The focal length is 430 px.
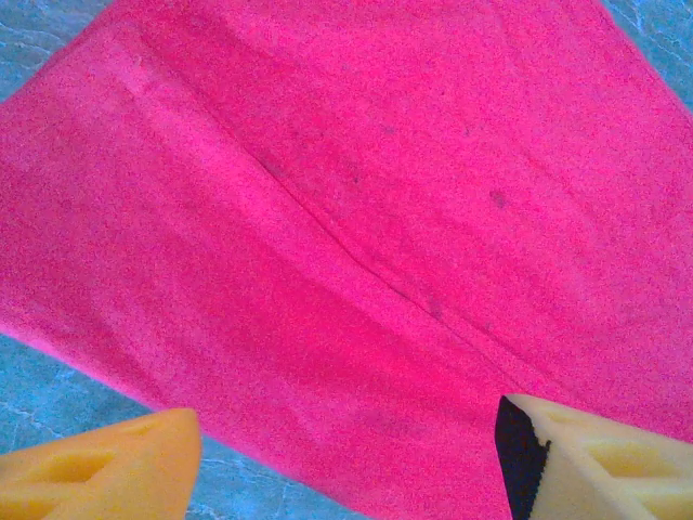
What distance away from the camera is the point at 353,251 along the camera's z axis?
213 mm

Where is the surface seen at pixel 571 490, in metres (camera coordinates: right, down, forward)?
(0.035, 0.035, 0.065)

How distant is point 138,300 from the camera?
0.581 ft

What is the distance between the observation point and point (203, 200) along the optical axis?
0.188m

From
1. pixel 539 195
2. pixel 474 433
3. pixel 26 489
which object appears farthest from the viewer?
pixel 539 195

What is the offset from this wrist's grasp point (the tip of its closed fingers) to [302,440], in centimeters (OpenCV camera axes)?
(-1.9, 4.9, 10.6)

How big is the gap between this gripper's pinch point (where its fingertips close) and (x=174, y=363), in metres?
0.114

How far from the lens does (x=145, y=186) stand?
0.180 meters

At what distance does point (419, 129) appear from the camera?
229 millimetres

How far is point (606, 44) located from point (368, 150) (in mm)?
199

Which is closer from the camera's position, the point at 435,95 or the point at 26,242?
the point at 26,242

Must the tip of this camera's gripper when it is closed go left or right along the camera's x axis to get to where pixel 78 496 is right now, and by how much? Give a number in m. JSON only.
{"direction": "left", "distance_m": 0.037}

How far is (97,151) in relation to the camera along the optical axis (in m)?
0.174

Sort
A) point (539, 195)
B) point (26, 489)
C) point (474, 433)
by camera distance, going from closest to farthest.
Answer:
point (26, 489) → point (474, 433) → point (539, 195)

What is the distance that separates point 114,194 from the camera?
0.577 feet

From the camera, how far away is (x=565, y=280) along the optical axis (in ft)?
0.861

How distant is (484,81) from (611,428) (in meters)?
0.221

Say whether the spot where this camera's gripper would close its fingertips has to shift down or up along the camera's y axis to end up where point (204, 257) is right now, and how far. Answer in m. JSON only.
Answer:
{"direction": "up", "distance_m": 0.036}

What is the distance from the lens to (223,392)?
0.615ft

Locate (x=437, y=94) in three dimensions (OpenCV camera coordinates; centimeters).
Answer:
(5.4, -9.2, 23.5)

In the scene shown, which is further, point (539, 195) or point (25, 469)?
point (539, 195)

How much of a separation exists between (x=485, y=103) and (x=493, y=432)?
0.187m

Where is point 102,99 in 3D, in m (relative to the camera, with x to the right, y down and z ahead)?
(-0.099, -0.067, 0.176)

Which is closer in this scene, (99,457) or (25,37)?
(99,457)

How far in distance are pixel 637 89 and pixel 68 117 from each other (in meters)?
0.345

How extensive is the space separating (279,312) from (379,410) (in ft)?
0.234

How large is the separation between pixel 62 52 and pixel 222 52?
64mm
